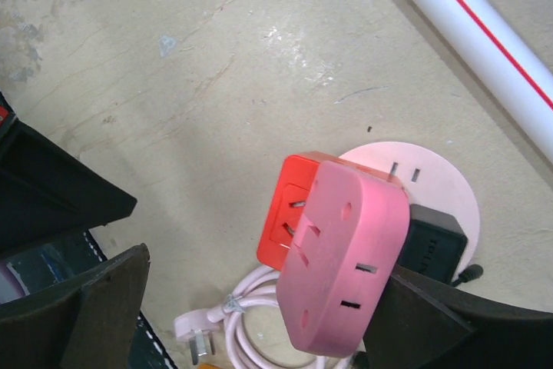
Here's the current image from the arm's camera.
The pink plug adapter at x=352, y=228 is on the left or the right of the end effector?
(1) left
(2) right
(2) right
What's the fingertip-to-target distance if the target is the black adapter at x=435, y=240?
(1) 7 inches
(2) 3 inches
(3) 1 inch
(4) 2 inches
(2) 3 inches
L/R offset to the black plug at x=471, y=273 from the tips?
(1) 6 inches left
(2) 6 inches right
(2) 6 inches right
